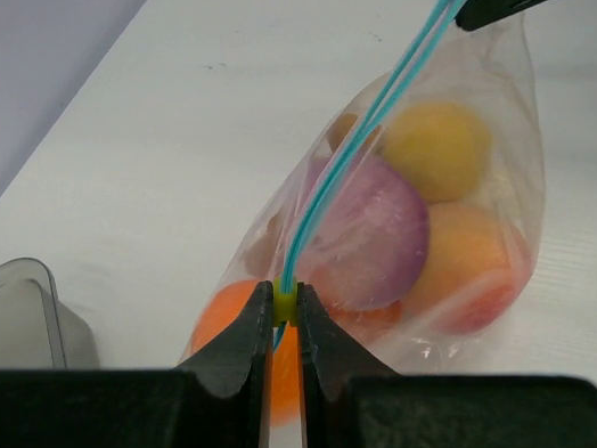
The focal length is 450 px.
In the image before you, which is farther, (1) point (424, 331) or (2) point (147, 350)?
(2) point (147, 350)

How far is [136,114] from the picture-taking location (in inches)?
21.76

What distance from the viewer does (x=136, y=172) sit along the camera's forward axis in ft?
1.628

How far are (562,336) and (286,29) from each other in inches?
17.80

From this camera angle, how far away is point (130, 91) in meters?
0.581

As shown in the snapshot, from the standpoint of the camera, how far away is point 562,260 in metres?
0.310

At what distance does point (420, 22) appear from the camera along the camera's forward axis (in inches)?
19.14

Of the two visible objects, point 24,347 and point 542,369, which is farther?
point 24,347

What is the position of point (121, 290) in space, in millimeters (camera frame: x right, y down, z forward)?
(-167, 63, 415)

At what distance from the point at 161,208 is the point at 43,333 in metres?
0.158

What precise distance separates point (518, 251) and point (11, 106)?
59.6cm

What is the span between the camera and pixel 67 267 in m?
0.452

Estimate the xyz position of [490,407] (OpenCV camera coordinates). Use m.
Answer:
(0.014, 0.014, 0.032)

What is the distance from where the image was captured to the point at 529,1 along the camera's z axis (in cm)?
13.9

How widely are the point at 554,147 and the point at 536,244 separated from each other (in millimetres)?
92

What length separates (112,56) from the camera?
0.644m

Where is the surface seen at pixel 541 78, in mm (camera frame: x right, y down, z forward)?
(217, -130, 398)

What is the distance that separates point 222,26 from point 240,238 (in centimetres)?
34.1

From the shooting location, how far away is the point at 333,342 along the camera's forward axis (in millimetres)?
93

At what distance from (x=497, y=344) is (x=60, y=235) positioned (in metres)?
0.439

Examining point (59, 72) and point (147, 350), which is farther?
point (59, 72)

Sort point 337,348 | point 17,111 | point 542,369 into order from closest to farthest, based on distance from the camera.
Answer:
point 337,348 → point 542,369 → point 17,111

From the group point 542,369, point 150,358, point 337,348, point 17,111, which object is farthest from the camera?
point 17,111
